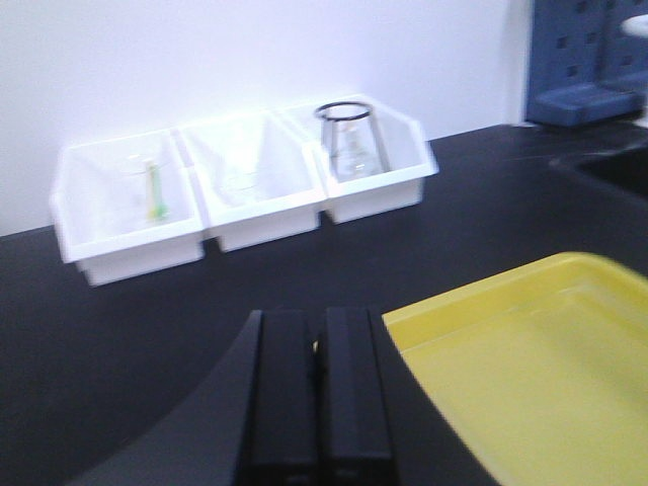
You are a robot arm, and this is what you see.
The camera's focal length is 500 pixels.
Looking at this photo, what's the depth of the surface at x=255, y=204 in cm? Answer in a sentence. The distance between the lens and the surface at x=255, y=204 is 60.9 centimeters.
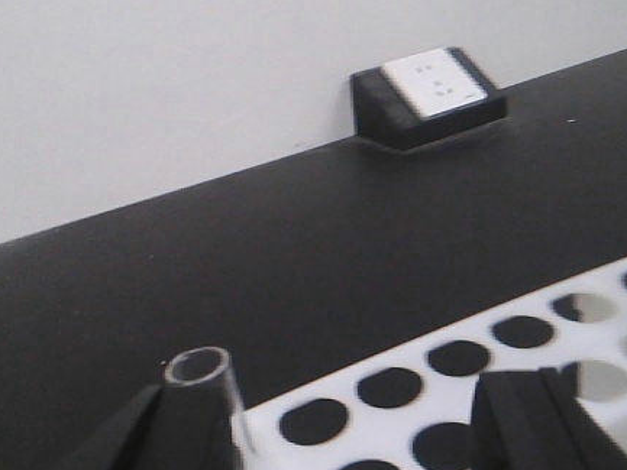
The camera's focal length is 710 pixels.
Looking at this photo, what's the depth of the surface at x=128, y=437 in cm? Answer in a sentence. The distance between the lens and the surface at x=128, y=437 is 9.8 centimeters.
